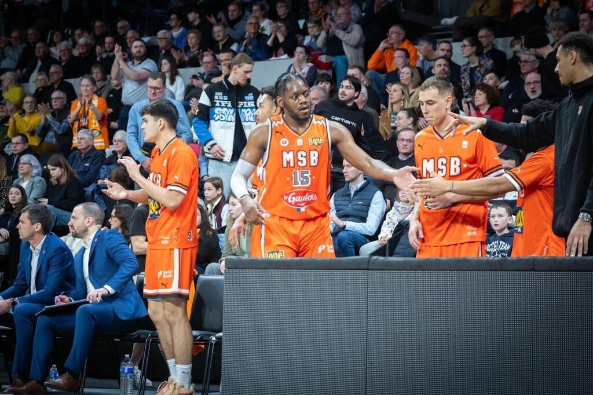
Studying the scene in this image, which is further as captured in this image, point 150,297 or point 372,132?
point 372,132

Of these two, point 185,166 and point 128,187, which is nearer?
point 185,166

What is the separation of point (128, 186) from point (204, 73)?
295cm

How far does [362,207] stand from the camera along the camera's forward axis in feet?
27.1

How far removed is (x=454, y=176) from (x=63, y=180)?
660 centimetres

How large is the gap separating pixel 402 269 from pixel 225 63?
282 inches

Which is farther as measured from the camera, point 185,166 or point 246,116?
point 246,116

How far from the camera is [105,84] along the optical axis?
1332 cm

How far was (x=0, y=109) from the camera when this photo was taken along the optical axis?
1379cm

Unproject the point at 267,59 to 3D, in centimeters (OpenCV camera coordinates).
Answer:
(-46, -217, 1262)

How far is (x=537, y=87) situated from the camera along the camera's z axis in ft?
31.4

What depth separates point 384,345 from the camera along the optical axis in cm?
356

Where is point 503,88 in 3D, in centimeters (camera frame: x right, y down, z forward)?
(263, -138, 1014)

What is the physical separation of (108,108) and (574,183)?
960 centimetres

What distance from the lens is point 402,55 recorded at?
10.9 meters

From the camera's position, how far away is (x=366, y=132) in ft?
29.8

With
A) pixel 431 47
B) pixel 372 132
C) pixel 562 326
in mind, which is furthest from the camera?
pixel 431 47

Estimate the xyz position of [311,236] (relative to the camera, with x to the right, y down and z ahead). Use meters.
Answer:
(0.10, 0.26, 5.33)

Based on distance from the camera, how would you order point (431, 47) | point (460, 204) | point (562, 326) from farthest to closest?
1. point (431, 47)
2. point (460, 204)
3. point (562, 326)

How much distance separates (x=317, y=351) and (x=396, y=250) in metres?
3.73

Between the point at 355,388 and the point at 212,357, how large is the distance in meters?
3.43

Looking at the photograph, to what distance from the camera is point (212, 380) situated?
7.20 metres

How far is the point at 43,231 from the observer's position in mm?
7516
